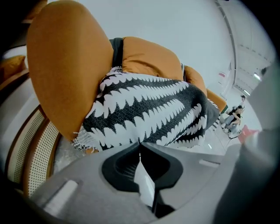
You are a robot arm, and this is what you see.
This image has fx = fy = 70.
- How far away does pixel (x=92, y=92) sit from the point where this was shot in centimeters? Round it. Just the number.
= 12
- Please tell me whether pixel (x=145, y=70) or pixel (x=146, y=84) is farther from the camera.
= pixel (x=145, y=70)
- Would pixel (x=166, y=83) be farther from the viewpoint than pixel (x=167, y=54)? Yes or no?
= no
